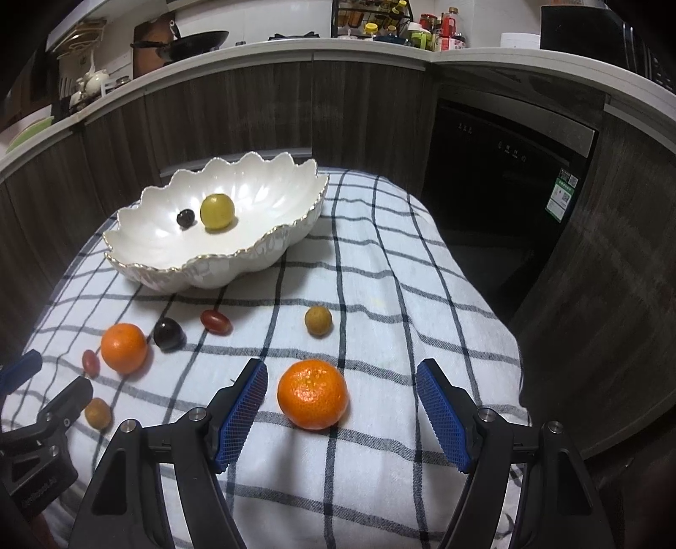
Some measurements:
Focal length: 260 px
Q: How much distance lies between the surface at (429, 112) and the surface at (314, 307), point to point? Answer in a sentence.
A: The estimated distance from the surface at (314, 307) to the surface at (429, 112) is 83.8 centimetres.
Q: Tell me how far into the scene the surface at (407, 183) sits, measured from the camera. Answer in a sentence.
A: From the lens, the surface at (407, 183) is about 88.7 centimetres away.
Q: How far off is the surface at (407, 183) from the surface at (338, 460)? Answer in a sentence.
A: Taking depth into account, the surface at (338, 460) and the surface at (407, 183) are 93.8 centimetres apart.
